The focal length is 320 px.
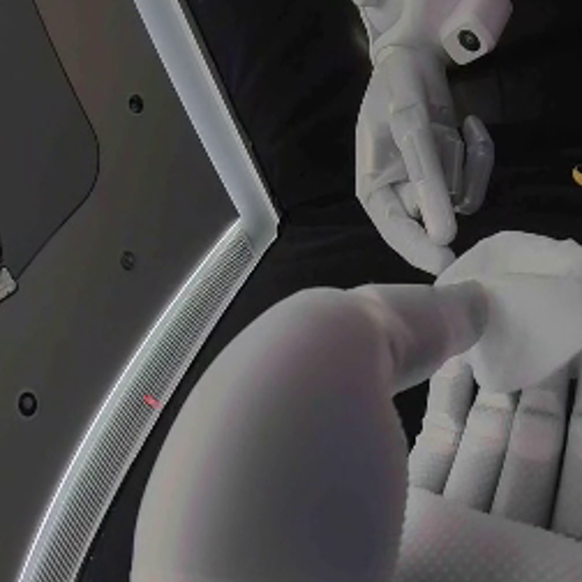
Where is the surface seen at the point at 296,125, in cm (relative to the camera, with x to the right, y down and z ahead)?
(0.7, -63.2, 146.2)

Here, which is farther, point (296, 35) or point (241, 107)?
point (241, 107)

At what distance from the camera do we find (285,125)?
1498 mm

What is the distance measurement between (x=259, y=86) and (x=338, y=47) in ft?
1.493

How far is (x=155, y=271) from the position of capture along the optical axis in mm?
1406

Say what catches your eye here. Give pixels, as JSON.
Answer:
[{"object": "mask", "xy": [562, 306]}]

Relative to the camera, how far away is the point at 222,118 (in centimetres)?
156.7

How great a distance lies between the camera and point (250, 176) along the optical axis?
5.638ft

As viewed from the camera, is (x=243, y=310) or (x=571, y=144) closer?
(x=571, y=144)

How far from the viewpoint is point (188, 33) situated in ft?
4.521

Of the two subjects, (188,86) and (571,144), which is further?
(188,86)

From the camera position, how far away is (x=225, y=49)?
1.420 metres

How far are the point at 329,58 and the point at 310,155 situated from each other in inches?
16.23

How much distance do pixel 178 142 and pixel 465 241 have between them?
1.280 metres

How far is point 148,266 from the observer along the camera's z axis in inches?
54.44

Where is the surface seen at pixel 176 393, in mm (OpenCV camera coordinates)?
(-553, 371, 1438)

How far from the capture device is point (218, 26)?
136.2 centimetres

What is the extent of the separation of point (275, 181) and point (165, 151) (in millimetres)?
619
